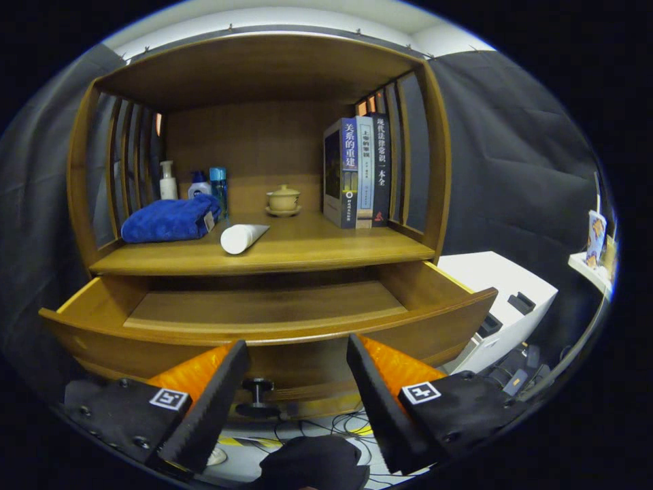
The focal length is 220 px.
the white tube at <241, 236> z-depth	280 millimeters
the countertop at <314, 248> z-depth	328 millimeters
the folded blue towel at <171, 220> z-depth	310 millimeters
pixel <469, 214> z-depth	1014 millimeters
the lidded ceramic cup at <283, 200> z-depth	512 millimeters
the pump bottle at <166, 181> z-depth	439 millimeters
